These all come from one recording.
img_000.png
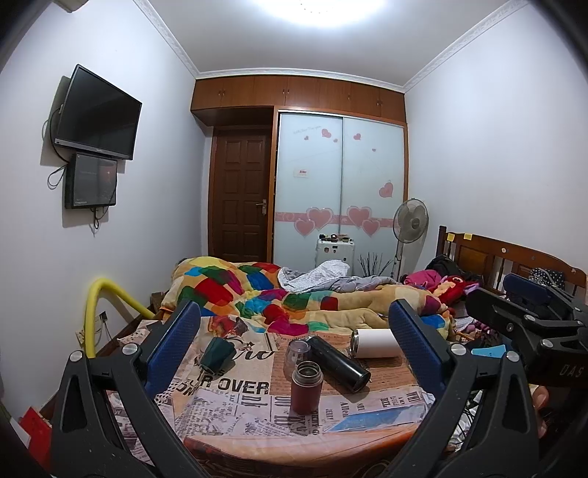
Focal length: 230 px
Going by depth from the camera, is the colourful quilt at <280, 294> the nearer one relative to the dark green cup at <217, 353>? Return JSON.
{"estimate": false}

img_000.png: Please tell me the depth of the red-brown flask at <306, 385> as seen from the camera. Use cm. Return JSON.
{"estimate_cm": 33.9}

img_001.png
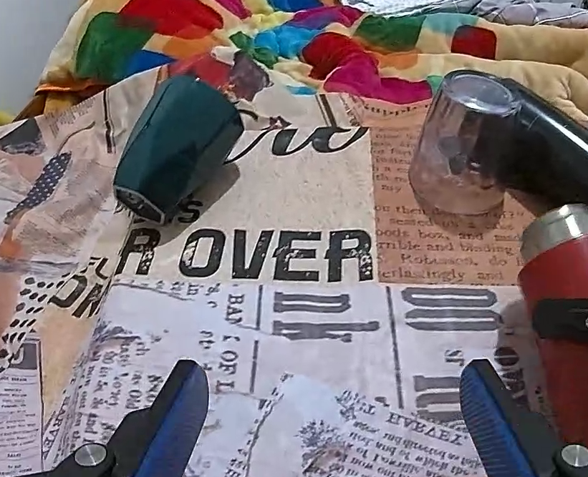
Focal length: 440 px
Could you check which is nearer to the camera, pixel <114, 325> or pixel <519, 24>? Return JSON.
{"estimate": "pixel <114, 325>"}

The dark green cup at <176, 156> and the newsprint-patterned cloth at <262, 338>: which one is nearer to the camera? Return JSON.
{"estimate": "newsprint-patterned cloth"}

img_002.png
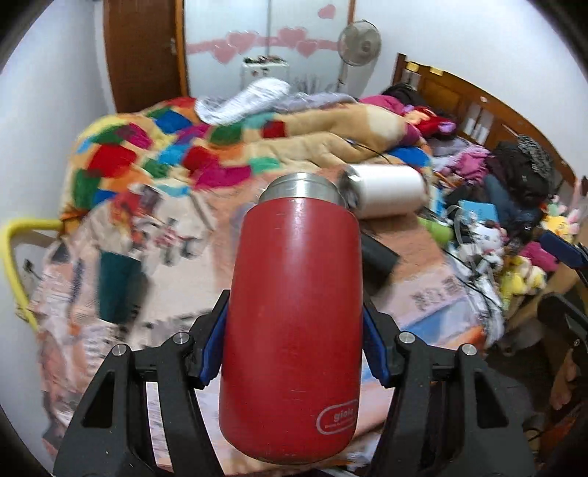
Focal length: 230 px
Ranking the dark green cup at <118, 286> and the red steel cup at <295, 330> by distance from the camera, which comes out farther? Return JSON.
{"estimate": "dark green cup"}

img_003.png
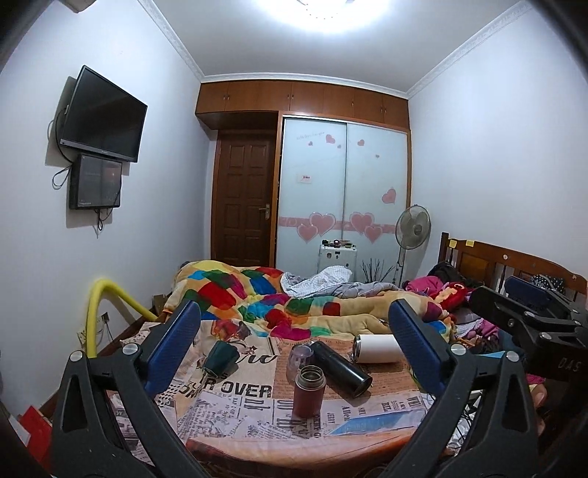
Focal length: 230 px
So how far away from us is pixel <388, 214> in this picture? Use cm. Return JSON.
{"estimate_cm": 240.5}

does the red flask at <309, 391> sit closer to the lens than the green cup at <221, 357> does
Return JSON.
{"estimate": true}

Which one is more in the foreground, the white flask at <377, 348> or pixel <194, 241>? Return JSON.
{"estimate": "white flask at <377, 348>"}

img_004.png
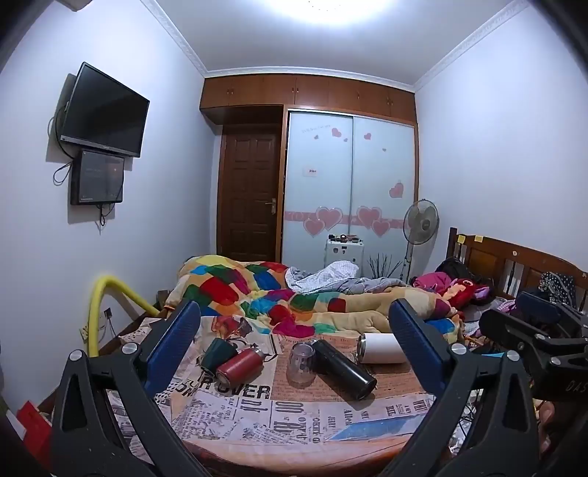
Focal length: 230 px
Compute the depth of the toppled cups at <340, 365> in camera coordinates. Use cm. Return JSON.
{"estimate_cm": 44.4}

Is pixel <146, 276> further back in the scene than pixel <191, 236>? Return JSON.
{"estimate": false}

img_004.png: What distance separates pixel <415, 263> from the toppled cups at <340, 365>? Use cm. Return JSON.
{"estimate_cm": 223.6}

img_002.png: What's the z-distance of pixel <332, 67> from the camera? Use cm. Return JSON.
{"estimate_cm": 171.6}

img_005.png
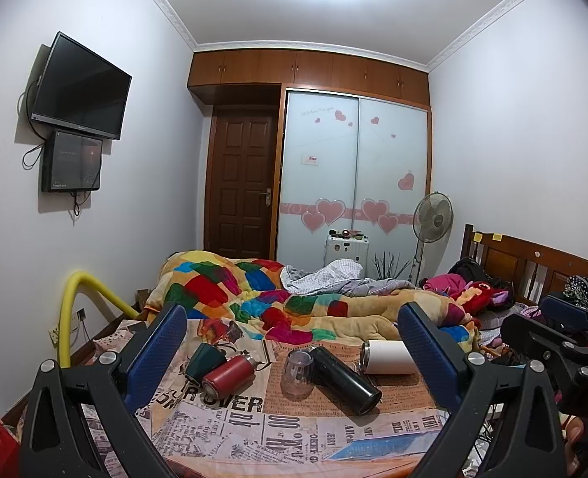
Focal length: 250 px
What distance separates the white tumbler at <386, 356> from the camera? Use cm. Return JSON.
{"estimate_cm": 49.4}

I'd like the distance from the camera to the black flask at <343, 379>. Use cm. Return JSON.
{"estimate_cm": 44.4}

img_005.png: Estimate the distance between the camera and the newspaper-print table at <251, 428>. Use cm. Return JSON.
{"estimate_cm": 36.3}

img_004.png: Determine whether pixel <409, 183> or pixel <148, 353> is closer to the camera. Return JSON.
{"estimate": "pixel <148, 353>"}

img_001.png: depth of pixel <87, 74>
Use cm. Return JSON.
{"estimate_cm": 64.7}

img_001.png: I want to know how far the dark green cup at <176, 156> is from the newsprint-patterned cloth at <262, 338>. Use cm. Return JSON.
{"estimate_cm": 12.8}

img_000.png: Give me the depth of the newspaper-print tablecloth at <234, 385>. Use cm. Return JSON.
{"estimate_cm": 43.6}

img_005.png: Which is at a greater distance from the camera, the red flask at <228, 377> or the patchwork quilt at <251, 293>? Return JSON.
{"estimate": "patchwork quilt"}

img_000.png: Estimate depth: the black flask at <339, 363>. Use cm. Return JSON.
{"estimate_cm": 46.0}

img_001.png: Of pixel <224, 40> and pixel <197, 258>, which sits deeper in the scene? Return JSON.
{"estimate": "pixel <224, 40>"}

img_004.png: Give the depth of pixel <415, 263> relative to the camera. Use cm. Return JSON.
{"estimate_cm": 229.0}

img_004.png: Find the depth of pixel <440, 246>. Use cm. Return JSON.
{"estimate_cm": 182.9}

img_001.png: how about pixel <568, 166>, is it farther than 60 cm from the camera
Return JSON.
{"estimate": false}

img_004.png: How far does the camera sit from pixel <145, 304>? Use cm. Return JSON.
{"estimate_cm": 129.9}

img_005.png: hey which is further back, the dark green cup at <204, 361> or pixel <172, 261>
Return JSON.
{"estimate": "pixel <172, 261>"}

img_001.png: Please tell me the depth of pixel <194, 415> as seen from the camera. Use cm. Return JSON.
{"estimate_cm": 10.5}

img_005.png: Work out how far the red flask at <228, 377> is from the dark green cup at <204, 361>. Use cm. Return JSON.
{"estimate_cm": 6.6}

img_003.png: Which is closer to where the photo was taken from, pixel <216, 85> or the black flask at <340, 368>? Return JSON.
{"estimate": "black flask at <340, 368>"}

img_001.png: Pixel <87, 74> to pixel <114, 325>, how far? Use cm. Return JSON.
{"estimate_cm": 57.4}

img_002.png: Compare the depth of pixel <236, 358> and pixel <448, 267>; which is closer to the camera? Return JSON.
{"estimate": "pixel <236, 358>"}

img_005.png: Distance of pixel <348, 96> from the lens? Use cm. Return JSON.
{"estimate_cm": 215.5}

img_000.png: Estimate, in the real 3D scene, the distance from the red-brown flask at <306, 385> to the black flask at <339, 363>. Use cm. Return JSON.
{"estimate_cm": 14.9}

